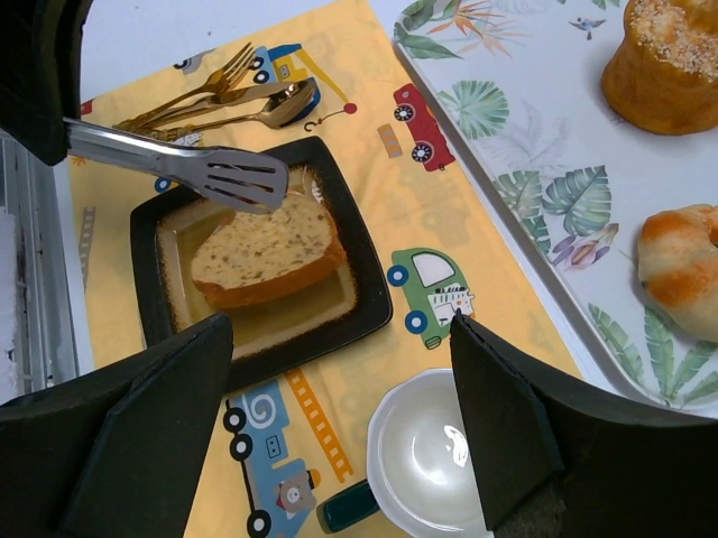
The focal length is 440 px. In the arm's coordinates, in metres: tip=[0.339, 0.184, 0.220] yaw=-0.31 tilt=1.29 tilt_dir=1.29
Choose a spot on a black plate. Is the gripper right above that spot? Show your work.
Black plate: pixel (370, 303)
Spot straight below the gripper: (379, 401)
Offset right in the image ≈ -0.005 m
Offset up in the image ≈ 0.071 m
Image right, in the arm's axes = (cos(yaw), sin(yaw)) = (cos(-0.31), sin(-0.31)) = (0.952, -0.305)
Image up, in the arm's axes = (-sin(yaw), cos(yaw)) = (0.305, 0.952)
Move = offset right × image right + offset up × image up = -0.005 × (0.952, -0.305) + 0.071 × (0.305, 0.952) = (0.017, 0.069) m
Target = tip + move = (0.339, 0.184) + (0.017, 0.069) = (0.356, 0.253) m
Distance to move = √(0.017² + 0.069²) = 0.071 m
Lined up (within 0.02 m)? 0.071 ≥ 0.02, so no
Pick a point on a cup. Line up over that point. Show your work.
Cup: pixel (432, 464)
Spot straight below the gripper: (379, 401)
Offset right in the image ≈ 0.033 m
Offset up in the image ≈ -0.044 m
Image right, in the arm's axes = (cos(yaw), sin(yaw)) = (cos(-0.31), sin(-0.31)) = (0.952, -0.305)
Image up, in the arm's axes = (-sin(yaw), cos(yaw)) = (0.305, 0.952)
Move = offset right × image right + offset up × image up = 0.033 × (0.952, -0.305) + (-0.044) × (0.305, 0.952) = (0.018, -0.052) m
Target = tip + move = (0.339, 0.184) + (0.018, -0.052) = (0.357, 0.132) m
Distance to move = √(0.018² + (-0.052)²) = 0.055 m
Lined up to begin with (within 0.02 m)? 0.055 ≥ 0.02, so no
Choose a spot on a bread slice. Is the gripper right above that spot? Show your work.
Bread slice: pixel (264, 260)
Spot straight below the gripper: (379, 401)
Offset right in the image ≈ -0.073 m
Offset up in the image ≈ 0.084 m
Image right, in the arm's axes = (cos(yaw), sin(yaw)) = (cos(-0.31), sin(-0.31)) = (0.952, -0.305)
Image up, in the arm's axes = (-sin(yaw), cos(yaw)) = (0.305, 0.952)
Move = offset right × image right + offset up × image up = -0.073 × (0.952, -0.305) + 0.084 × (0.305, 0.952) = (-0.044, 0.102) m
Target = tip + move = (0.339, 0.184) + (-0.044, 0.102) = (0.295, 0.286) m
Distance to move = √((-0.044)² + 0.102²) = 0.111 m
Lined up (within 0.02 m)? 0.111 ≥ 0.02, so no
